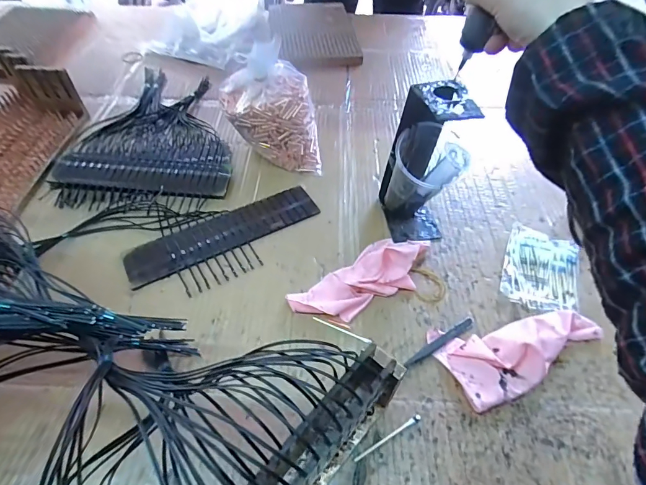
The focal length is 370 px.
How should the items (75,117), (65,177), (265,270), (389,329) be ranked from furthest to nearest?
(75,117), (65,177), (265,270), (389,329)

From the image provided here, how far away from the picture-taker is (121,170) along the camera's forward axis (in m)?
0.58

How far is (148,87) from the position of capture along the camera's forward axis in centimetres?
75.0

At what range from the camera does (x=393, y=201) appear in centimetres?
51.5

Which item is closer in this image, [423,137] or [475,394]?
[475,394]

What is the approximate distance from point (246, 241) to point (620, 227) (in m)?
0.41

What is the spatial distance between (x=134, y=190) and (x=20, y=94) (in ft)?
1.22

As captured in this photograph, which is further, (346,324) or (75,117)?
(75,117)

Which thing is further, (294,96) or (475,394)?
(294,96)

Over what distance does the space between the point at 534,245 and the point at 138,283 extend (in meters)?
0.52

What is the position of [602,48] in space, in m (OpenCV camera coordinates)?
(0.165, -0.115, 0.221)

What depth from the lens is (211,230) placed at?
0.52m

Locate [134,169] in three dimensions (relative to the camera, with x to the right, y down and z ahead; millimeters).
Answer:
(-295, -114, 585)

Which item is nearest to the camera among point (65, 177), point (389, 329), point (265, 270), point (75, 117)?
point (389, 329)

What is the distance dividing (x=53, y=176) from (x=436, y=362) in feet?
2.02

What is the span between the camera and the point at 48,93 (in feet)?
2.12

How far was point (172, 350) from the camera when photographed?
39.9 centimetres

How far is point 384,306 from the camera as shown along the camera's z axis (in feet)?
1.49

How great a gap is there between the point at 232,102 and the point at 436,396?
47.1cm

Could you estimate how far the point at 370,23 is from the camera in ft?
3.12

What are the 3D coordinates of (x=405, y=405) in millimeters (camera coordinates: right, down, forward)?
(85, 168, 385)

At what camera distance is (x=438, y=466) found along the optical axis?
0.35 metres

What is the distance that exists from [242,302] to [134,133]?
1.333 ft
